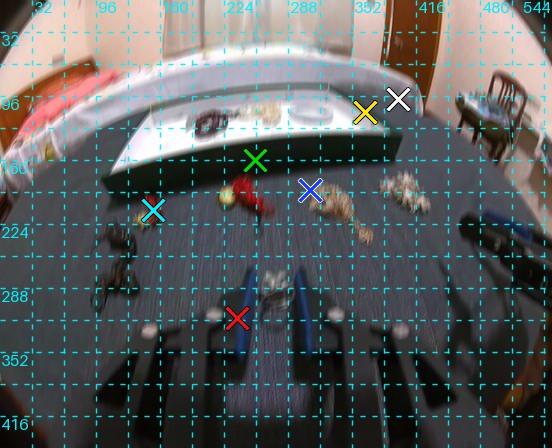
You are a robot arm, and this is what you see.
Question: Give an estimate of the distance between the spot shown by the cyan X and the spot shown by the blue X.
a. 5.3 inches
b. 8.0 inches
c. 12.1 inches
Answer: a.

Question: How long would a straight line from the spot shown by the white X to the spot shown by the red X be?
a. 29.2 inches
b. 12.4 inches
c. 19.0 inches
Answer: a.

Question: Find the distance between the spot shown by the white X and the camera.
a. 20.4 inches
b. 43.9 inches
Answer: a.

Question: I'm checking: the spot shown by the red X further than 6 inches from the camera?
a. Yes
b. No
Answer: b.

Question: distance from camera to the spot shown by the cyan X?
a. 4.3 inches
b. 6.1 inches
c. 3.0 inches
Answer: b.

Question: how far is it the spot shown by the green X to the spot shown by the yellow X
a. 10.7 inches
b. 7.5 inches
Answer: b.

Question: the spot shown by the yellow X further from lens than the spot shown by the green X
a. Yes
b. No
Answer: a.

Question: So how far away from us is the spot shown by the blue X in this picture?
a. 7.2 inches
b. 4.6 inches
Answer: a.

